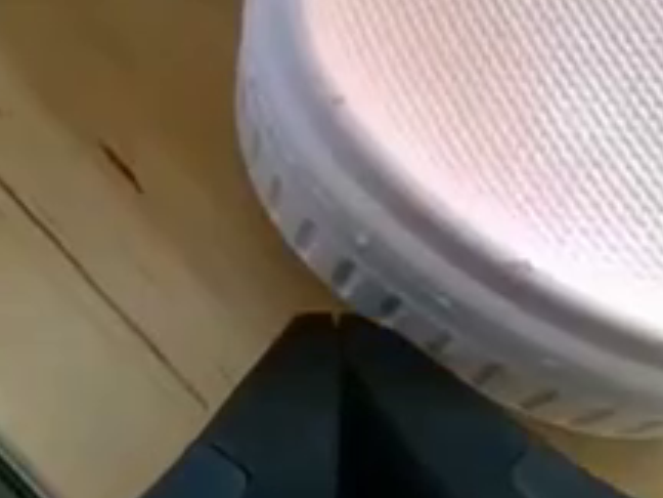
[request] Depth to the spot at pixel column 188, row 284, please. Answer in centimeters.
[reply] 11.8
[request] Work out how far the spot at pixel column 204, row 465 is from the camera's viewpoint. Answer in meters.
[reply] 0.071
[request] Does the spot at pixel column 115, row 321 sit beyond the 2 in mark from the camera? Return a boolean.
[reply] true
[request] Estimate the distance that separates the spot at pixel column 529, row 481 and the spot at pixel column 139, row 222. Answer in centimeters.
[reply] 6.4
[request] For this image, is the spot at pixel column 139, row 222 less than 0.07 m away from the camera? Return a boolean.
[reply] false
